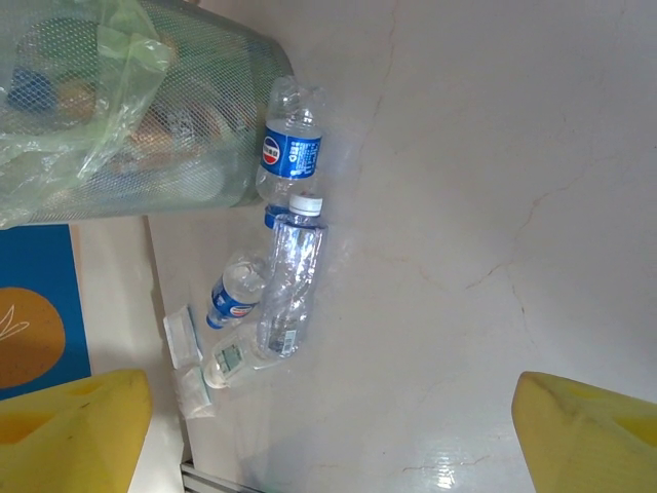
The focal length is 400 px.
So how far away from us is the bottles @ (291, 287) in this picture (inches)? ~16.3 inches
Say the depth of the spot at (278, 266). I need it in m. ~0.412 metres
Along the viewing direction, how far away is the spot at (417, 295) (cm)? ~34.9 centimetres
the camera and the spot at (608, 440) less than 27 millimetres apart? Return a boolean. False
